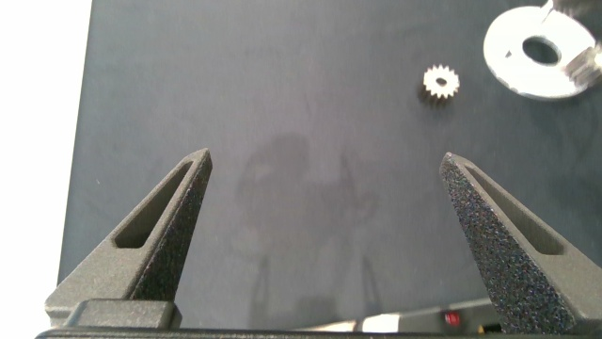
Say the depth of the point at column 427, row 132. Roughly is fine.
I'd estimate 37 centimetres.
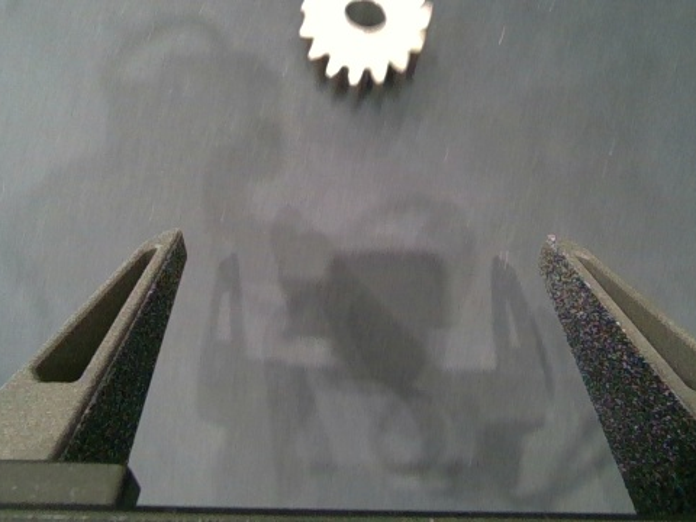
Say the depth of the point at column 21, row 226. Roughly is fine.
I'd estimate 17 centimetres.
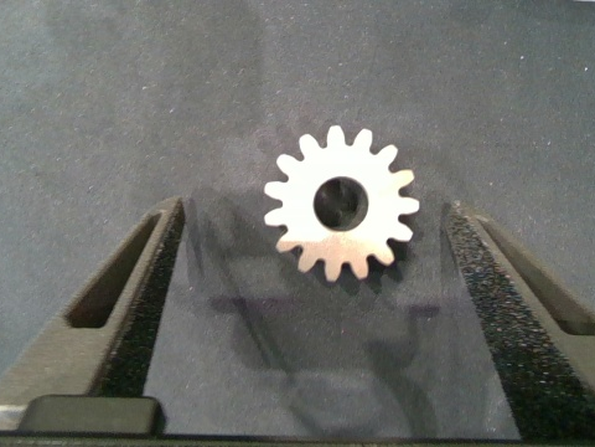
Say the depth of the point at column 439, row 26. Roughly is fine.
I'd estimate 14 centimetres.
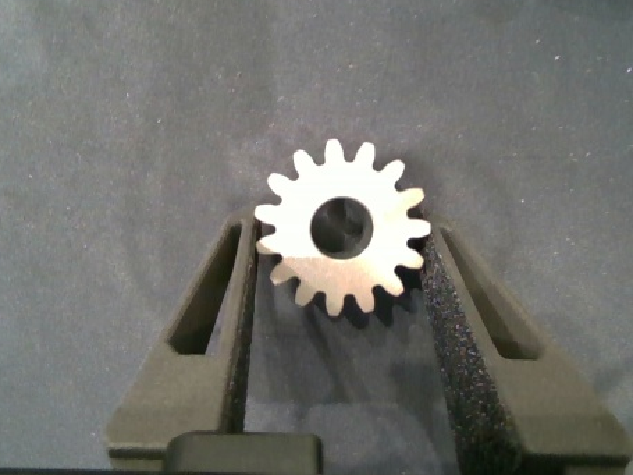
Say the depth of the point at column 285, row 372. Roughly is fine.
I'd estimate 14 centimetres.
